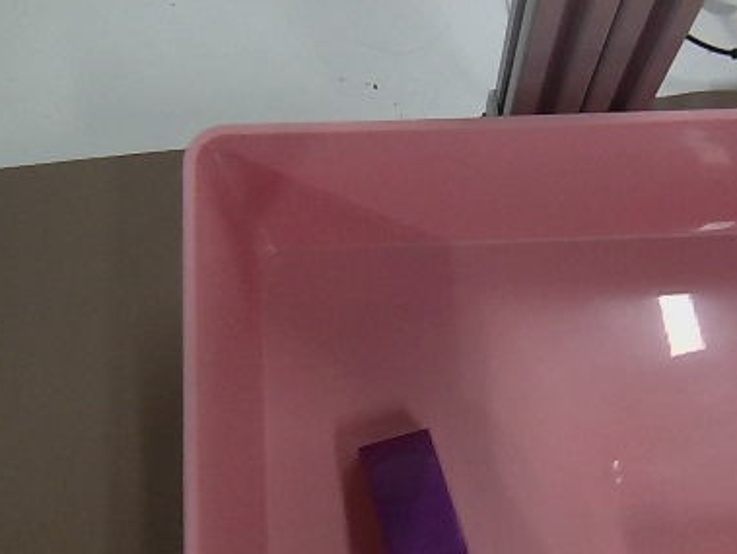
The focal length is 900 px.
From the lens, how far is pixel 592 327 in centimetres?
40.8

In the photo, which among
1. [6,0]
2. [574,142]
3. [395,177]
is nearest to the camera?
[574,142]

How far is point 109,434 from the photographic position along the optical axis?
424 millimetres

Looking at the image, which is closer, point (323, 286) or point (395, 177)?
point (395, 177)

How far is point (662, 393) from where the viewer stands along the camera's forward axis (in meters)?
0.40

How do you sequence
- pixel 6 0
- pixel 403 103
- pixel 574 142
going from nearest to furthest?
pixel 574 142, pixel 403 103, pixel 6 0

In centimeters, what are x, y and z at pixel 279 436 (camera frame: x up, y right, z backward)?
(-7.2, -4.0, -40.7)

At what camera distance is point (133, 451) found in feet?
1.38

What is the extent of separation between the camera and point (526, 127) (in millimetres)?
336

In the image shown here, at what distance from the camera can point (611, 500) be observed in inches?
15.20

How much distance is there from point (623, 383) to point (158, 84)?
0.35 metres

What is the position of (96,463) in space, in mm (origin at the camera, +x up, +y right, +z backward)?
(-86, -125, -421)

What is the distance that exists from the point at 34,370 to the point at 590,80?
28.6 centimetres

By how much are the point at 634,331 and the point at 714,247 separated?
0.06 m

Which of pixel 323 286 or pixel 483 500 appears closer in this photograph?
pixel 483 500

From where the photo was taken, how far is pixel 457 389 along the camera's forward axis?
407 mm

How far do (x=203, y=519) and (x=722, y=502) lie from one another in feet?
0.73

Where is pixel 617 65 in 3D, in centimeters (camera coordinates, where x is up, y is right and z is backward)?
(8.7, 10.2, -37.3)

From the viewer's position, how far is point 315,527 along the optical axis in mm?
395

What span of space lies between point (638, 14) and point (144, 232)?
0.809 ft

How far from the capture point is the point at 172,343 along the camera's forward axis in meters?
0.43

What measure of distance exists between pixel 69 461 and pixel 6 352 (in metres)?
0.06

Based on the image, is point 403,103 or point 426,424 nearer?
point 426,424
